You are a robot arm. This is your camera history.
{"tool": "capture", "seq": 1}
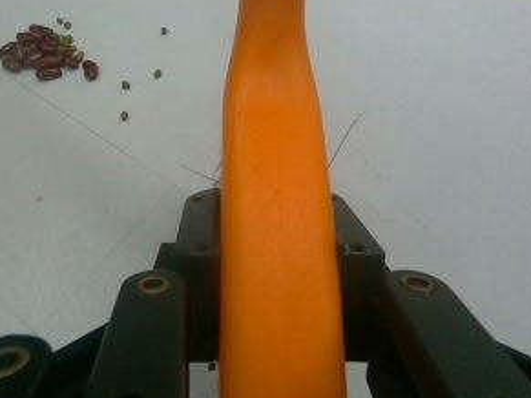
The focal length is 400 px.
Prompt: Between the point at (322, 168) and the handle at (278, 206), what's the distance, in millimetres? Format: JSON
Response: {"answer_mm": 14}

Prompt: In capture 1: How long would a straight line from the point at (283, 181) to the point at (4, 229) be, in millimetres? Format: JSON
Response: {"answer_mm": 165}

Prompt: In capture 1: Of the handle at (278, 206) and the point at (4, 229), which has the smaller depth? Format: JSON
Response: {"answer": "handle at (278, 206)"}

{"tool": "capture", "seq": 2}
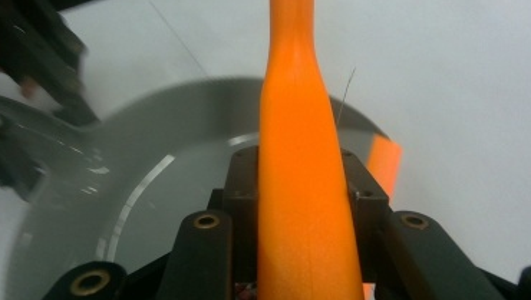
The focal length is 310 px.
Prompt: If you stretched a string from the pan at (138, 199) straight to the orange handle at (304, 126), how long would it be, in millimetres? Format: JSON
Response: {"answer_mm": 130}

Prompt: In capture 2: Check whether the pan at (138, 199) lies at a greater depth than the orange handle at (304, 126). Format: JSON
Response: {"answer": true}

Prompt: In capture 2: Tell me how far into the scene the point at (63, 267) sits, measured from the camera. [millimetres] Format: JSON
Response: {"answer_mm": 161}

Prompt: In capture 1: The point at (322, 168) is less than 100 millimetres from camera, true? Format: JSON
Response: {"answer": true}

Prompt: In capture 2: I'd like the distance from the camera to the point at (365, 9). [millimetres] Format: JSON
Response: {"answer_mm": 274}

